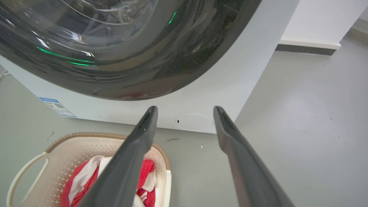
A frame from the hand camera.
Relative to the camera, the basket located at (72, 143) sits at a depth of 35.4 cm.
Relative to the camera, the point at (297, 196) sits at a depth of 37.8 cm.
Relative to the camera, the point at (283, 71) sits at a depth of 70.1 cm.
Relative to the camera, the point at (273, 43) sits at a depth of 20.6 cm.
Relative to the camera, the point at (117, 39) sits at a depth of 24.4 cm.
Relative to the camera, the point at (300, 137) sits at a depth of 48.6 cm.
